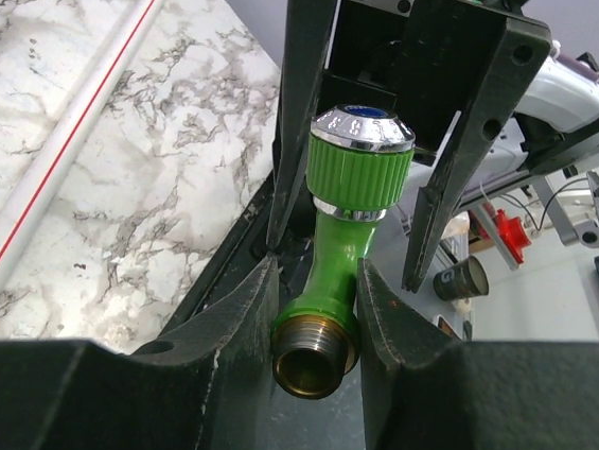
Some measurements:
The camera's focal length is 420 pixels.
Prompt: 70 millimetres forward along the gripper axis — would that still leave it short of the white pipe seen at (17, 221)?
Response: Yes

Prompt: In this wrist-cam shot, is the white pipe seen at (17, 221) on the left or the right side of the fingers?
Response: Left

